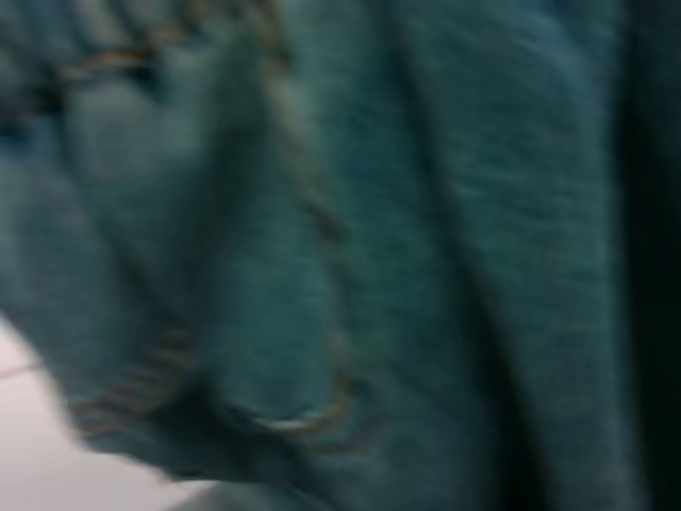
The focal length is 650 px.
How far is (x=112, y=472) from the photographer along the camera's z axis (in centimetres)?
27.1

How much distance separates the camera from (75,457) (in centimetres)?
27.5
